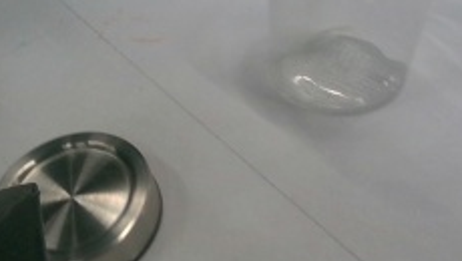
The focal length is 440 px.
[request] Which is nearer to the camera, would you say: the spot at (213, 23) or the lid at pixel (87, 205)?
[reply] the lid at pixel (87, 205)
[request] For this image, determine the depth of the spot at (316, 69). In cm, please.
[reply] roughly 25.5 centimeters
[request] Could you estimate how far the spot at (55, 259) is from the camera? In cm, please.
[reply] roughly 16.7 centimeters
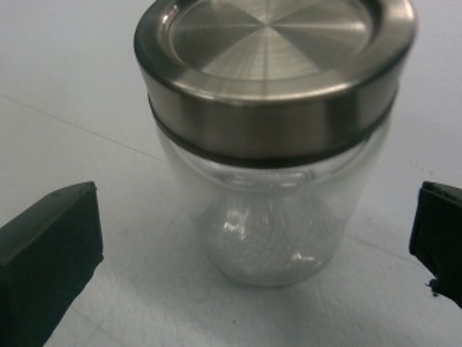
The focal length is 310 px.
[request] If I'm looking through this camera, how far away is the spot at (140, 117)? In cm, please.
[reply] roughly 22.4 centimeters
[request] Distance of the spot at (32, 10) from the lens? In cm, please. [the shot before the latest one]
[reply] roughly 32.2 centimeters
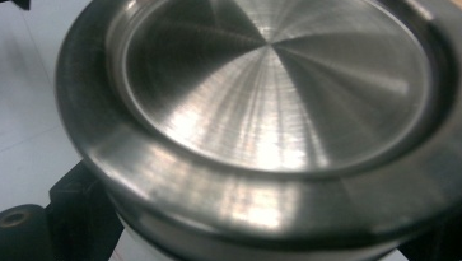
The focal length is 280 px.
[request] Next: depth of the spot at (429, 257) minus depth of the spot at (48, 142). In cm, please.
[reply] roughly -13.1 centimeters
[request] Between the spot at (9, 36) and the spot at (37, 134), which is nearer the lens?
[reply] the spot at (37, 134)
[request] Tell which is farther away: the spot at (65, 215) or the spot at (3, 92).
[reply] the spot at (3, 92)
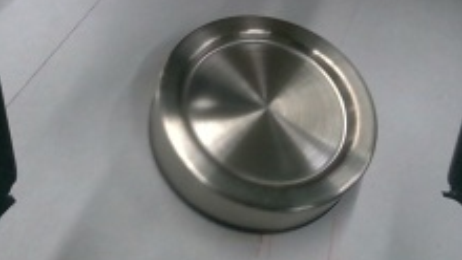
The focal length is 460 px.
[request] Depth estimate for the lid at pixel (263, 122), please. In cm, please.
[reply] roughly 14.5 centimeters
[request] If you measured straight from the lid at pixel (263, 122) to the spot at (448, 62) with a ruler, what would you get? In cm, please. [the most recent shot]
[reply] roughly 10.3 centimeters
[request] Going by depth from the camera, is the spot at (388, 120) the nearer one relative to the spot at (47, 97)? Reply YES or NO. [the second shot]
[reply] YES
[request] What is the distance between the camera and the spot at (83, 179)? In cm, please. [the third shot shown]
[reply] roughly 7.7 centimeters
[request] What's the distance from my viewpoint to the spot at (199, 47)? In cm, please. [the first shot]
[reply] roughly 27.8 centimeters
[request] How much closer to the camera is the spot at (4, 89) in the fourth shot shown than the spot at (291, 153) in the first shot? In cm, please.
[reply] 6.7 centimeters
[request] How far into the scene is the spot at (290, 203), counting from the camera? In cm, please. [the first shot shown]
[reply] roughly 19.5 centimeters
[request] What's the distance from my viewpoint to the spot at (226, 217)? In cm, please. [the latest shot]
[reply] roughly 13.8 centimeters
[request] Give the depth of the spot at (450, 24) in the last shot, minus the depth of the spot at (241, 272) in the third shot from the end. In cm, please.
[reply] 6.3 centimeters
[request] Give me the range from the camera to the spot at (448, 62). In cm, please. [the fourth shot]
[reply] roughly 20.1 centimeters
